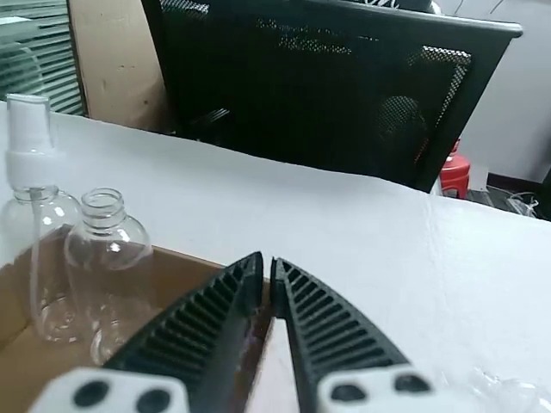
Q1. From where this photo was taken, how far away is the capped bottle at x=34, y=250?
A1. ~20.3 centimeters

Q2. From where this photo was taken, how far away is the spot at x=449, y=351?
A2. ~28.5 centimeters

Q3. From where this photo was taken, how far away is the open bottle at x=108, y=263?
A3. ~18.9 centimeters

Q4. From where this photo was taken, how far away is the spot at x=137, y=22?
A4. ~119.6 centimeters

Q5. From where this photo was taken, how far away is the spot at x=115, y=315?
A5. ~21.6 centimeters

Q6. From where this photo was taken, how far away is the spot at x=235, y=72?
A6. ~51.4 centimeters

